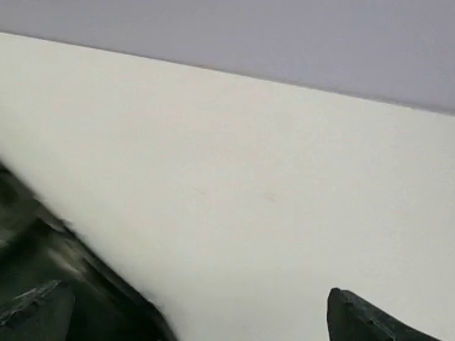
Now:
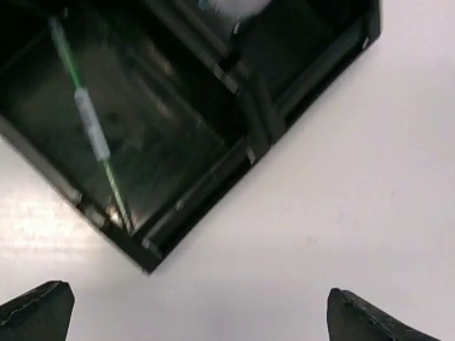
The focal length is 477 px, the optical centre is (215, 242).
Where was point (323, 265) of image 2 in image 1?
out of view
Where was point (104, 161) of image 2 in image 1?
out of view
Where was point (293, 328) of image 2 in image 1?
out of view
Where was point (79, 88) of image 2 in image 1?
out of view
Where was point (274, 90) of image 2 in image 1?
out of view
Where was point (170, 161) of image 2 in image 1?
out of view
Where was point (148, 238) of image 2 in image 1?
out of view
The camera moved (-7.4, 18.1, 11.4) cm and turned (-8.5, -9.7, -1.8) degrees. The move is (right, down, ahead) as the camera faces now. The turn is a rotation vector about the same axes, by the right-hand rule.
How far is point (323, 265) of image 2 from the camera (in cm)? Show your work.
Match in image 1: out of view, so can't triangulate
Estimated depth ≈ 36.2 cm
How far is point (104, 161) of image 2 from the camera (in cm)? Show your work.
Match in image 1: out of view, so can't triangulate
Estimated depth ≈ 32.8 cm
